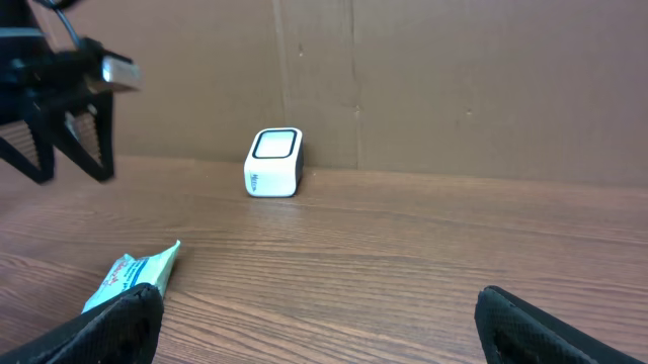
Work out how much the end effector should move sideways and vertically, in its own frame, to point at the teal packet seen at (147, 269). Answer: 0.197 m left, 0.172 m down
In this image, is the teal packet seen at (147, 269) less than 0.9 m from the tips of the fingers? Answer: Yes
